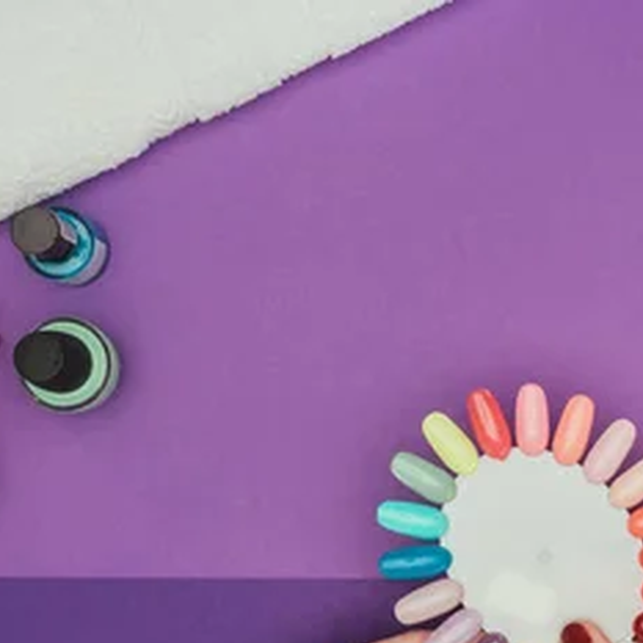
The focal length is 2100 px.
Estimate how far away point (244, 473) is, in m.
0.73
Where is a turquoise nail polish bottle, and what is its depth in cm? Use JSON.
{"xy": [67, 365], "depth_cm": 69.4}
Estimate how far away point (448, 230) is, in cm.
72.4
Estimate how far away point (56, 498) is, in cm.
72.8
